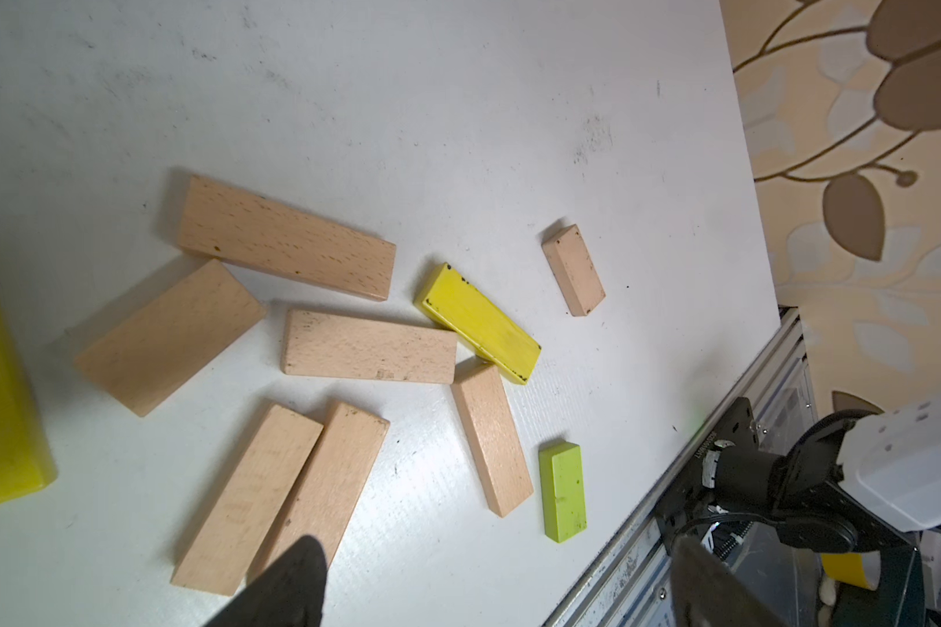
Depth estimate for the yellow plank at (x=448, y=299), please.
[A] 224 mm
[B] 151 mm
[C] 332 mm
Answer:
[A] 224 mm
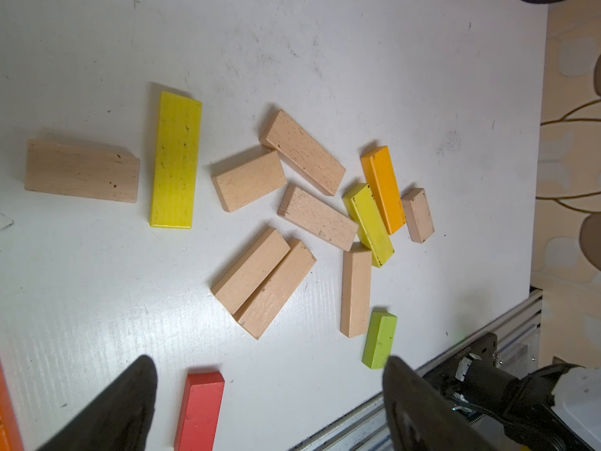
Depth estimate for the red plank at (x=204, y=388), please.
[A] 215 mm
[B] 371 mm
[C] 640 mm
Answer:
[A] 215 mm
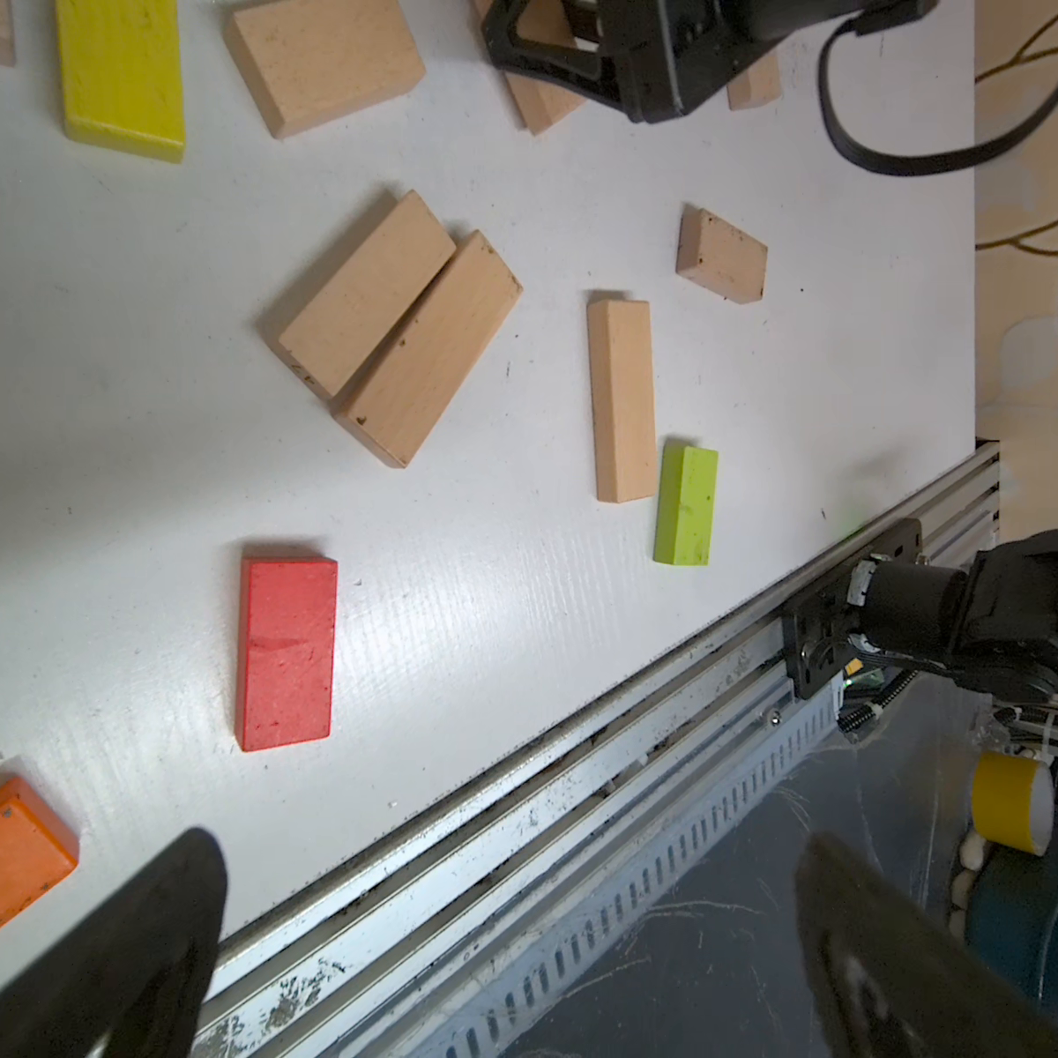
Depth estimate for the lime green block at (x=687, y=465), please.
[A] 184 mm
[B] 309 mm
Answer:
[B] 309 mm
